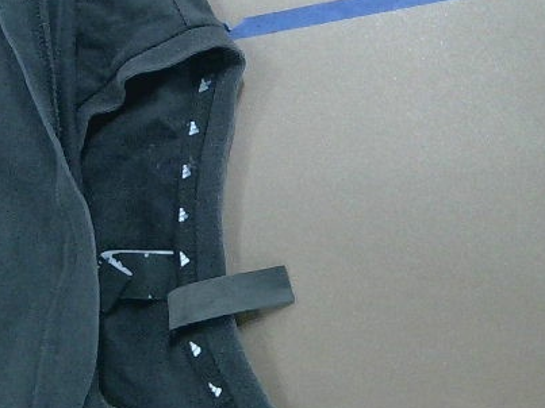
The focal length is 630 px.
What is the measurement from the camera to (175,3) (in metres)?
0.293

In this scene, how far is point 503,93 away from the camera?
0.277 meters

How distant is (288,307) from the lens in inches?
10.69

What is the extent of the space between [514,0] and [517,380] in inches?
6.36

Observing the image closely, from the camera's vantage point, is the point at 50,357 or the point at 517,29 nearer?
the point at 50,357

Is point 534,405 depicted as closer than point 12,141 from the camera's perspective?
Yes

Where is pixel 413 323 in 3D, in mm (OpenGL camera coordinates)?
(58, -49, -265)

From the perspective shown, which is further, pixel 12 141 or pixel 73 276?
pixel 12 141

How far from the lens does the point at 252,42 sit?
0.967 feet

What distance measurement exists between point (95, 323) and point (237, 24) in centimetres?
15.3

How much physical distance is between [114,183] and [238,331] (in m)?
0.090

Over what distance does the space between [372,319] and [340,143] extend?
0.254ft

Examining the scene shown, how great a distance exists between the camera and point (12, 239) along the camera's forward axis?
0.280m

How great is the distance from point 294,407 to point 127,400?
72mm

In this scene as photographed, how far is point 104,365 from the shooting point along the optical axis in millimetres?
273

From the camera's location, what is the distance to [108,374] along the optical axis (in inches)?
10.73

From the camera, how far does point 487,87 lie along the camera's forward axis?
0.914 feet

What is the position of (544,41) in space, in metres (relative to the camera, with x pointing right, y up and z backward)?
(0.116, 0.070, -0.280)

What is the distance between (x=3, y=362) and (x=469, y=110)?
23.1 cm

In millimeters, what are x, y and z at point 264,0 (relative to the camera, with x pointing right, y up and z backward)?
(-4, 97, -297)

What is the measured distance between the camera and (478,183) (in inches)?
10.71
